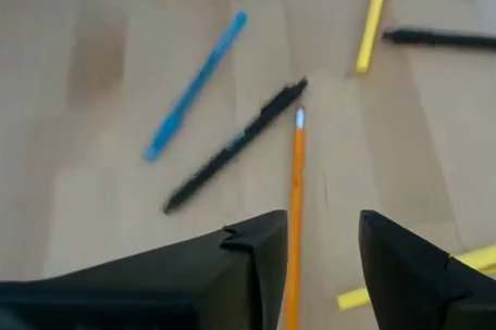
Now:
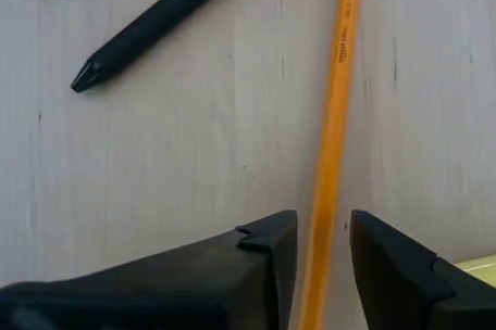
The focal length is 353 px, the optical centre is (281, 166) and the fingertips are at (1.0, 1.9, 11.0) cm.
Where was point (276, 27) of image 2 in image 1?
[263, 175]
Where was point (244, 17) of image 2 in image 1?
[245, 171]
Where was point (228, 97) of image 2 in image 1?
[240, 213]
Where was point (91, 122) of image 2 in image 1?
[171, 227]
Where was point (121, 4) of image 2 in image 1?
[183, 167]
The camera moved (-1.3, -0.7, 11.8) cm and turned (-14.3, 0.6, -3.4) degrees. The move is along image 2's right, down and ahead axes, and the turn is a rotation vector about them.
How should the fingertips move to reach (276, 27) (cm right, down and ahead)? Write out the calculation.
Same point in image 1: (263, 175)
Lens distortion: small
Corrected for the turn = (263, 175) rotated by (14.3, -0.6, 3.4) degrees = (261, 84)
Shift in y = 84 − 27 = 57 px
Pixels from centre = 84 − 166 = -82 px
Depth = (focal length × move down − pixels from centre × move ahead) / shift = (353 × (-0.7) − (-82) × 11.8) / 57 = (-247.1 − (-967.6)) / 57 = 720.5 / 57 = 12.6 cm
Right of the camera = (x − centre x) × depth / focal length = (276 − 281) × 12.6 / 353 = -0.2 cm
Down from the camera = (y − centre y) × depth / focal length = (27 − 166) × 12.6 / 353 = -5.0 cm
Offset = (right, down, depth) − fingertips = (-0.2, -5.0, 12.6) − (1.0, 1.9, 11.0) = (-1.2, -6.9, 1.6) cm
Between the fingers? no
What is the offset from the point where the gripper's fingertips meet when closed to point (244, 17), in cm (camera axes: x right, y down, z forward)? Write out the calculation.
Same point in image 1: (245, 171)
Lens distortion: small
Corrected for the turn = (245, 171) rotated by (14.3, -0.6, 3.4) degrees = (243, 79)
Shift in y = 79 − 17 = 62 px
Pixels from centre = 79 − 166 = -87 px
Depth = (focal length × move down − pixels from centre × move ahead) / shift = (353 × (-0.7) − (-87) × 11.8) / 62 = (-247.1 − (-1026.6)) / 62 = 779.5 / 62 = 12.6 cm
Right of the camera = (x − centre x) × depth / focal length = (244 − 281) × 12.6 / 353 = -1.3 cm
Down from the camera = (y − centre y) × depth / focal length = (17 − 166) × 12.6 / 353 = -5.3 cm
Offset = (right, down, depth) − fingertips = (-1.3, -5.3, 12.6) − (1.0, 1.9, 11.0) = (-2.3, -7.2, 1.6) cm
Between the fingers? no
